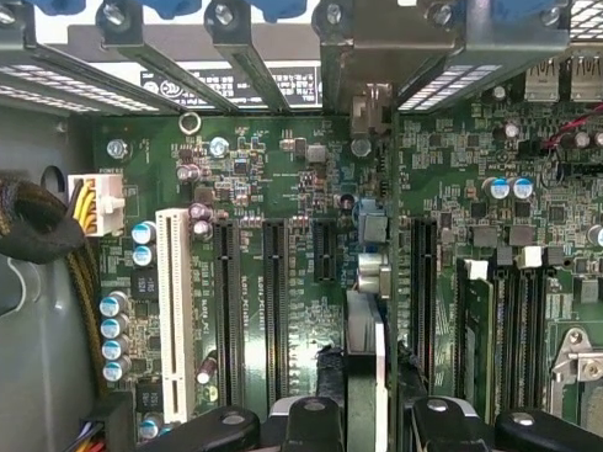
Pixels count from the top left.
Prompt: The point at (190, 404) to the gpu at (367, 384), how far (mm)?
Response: 104 millimeters

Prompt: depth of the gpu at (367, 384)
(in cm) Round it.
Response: The camera is 13 centimeters from the gpu at (367, 384).

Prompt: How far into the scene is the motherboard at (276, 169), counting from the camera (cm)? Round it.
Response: It's 20 centimeters away.

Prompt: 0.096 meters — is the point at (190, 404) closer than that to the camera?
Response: No

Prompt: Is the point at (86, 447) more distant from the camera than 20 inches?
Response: No

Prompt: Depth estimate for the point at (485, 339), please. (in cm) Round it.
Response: 18 centimeters from the camera.

